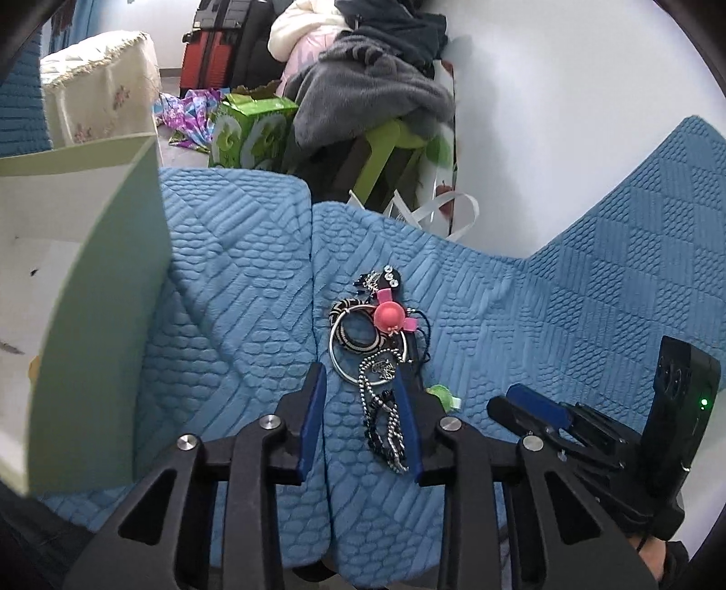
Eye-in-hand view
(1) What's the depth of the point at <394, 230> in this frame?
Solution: approximately 0.314 meters
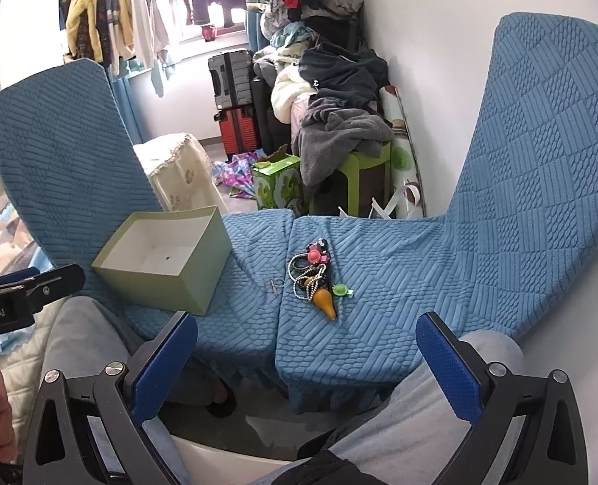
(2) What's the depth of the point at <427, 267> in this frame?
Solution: approximately 0.460 meters
